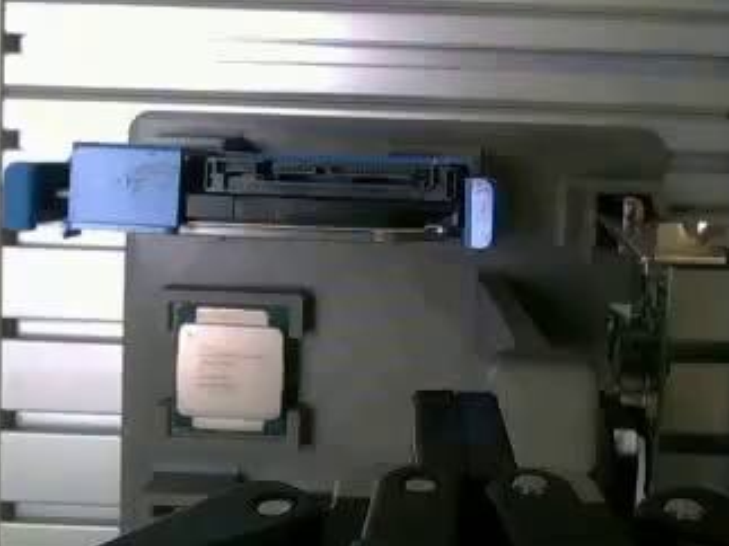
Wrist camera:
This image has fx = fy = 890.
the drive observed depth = 21.3 centimeters.
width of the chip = 4.4 centimeters.
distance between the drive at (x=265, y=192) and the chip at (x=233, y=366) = 16.0 centimeters.
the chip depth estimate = 35.2 centimeters.
